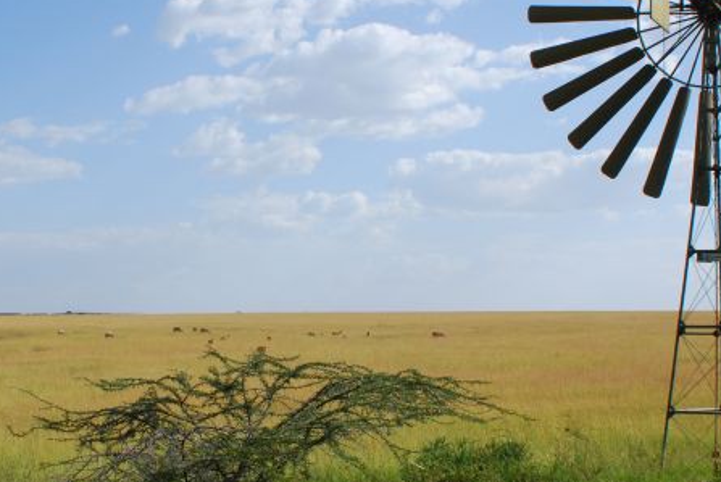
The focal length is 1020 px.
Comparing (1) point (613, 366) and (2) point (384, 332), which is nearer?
(1) point (613, 366)

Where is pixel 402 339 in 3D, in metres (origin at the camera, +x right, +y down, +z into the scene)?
(2.31, 5.49, 56.72)

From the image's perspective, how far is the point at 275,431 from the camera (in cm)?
1071

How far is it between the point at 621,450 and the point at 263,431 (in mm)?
7798

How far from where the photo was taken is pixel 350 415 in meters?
11.6

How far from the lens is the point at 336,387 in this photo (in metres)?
11.5

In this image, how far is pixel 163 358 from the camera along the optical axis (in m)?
39.6

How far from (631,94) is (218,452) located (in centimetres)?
806

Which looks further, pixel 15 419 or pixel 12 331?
pixel 12 331

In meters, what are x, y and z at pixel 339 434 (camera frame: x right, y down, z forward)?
(-0.23, 2.14, 11.18)

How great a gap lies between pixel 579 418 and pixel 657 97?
8300 mm

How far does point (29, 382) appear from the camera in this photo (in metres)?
29.6

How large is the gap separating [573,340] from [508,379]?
2475cm

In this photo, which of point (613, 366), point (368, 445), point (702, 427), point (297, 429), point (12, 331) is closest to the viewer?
point (297, 429)

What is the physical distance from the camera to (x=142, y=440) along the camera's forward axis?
1069 centimetres

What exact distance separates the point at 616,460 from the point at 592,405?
7.66m

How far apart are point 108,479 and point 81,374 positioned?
883 inches

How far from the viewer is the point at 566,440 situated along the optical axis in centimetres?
1739

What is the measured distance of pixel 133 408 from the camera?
11279 mm

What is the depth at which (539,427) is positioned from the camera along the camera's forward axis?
63.5ft

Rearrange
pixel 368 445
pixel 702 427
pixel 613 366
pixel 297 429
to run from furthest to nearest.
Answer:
pixel 613 366 > pixel 702 427 > pixel 368 445 > pixel 297 429

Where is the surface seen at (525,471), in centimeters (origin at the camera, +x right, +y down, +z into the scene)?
(214, 302, 1340)

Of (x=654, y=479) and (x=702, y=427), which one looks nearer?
(x=654, y=479)
